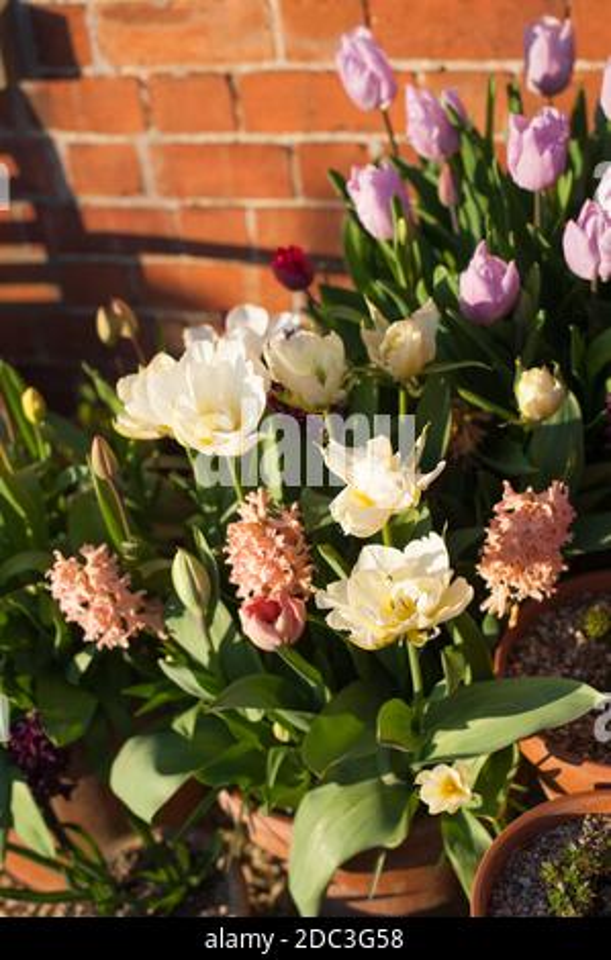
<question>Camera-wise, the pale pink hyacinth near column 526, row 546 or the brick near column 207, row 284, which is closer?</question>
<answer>The pale pink hyacinth, it seems.</answer>
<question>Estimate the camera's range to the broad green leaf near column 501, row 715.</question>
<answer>About 1.49 meters.</answer>
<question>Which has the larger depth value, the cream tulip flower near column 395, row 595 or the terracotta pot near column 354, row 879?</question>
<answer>That would be the terracotta pot.</answer>
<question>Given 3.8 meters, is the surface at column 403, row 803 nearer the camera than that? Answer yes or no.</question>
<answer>Yes.</answer>
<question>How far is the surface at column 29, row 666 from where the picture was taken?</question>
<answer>1.74 meters, roughly.</answer>
